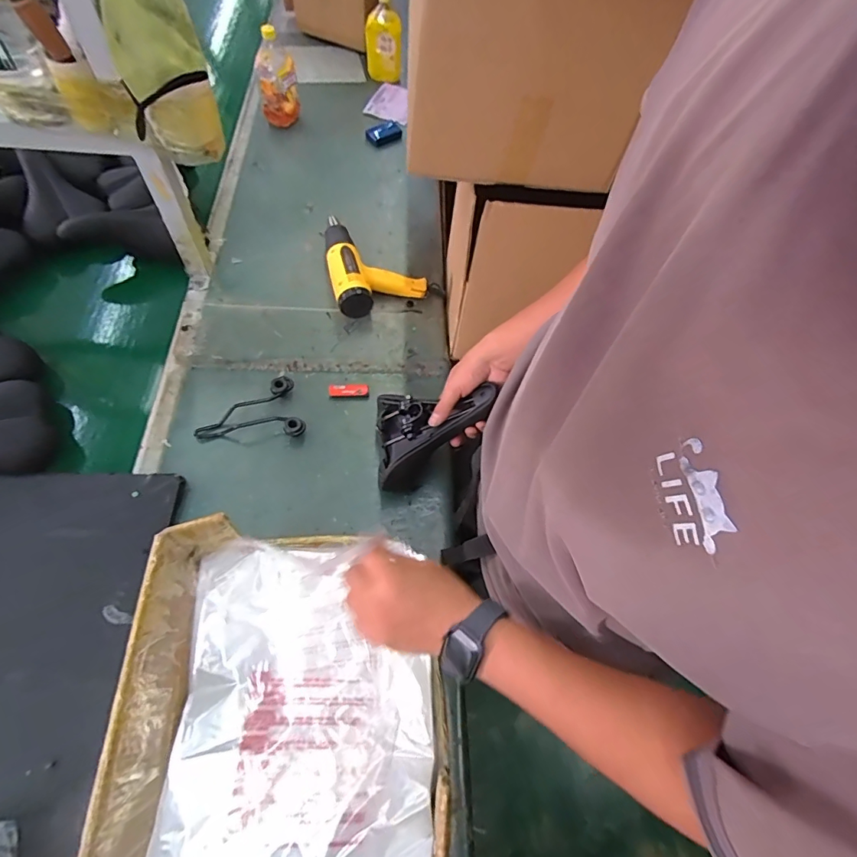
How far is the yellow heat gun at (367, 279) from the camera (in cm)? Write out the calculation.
Edges: (325, 229), (425, 297)
True span ≈ 25.9 cm
Span in the image = √((425 - 325)² + (297 - 229)²) = 121 px
Focal length ≈ 460 px
Depth = focal length × true span / span in the image = 460 × 25.9 / 121 = 98.5 cm
